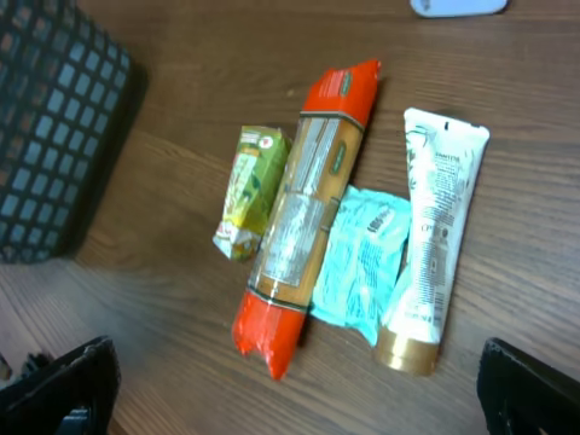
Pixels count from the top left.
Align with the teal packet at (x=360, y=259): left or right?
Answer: right
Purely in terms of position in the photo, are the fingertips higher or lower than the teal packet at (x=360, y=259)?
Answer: lower
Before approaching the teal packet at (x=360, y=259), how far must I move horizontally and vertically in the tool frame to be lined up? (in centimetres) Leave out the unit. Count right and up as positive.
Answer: [5.4, -10.3]
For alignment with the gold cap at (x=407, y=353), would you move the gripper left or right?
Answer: right
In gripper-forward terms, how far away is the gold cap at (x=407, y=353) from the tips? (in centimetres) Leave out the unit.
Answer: 14.9
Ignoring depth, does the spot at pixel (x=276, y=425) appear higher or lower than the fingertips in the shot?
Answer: lower
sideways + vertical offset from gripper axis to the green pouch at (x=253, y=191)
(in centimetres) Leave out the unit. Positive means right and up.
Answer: [-4.6, -7.3]
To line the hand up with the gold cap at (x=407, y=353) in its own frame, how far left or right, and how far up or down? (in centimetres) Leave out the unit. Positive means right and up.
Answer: [8.2, -14.1]
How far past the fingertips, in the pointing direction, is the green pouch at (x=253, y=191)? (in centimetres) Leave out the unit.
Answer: 30.4
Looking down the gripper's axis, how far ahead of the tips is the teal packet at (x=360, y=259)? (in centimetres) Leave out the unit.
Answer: 22.1
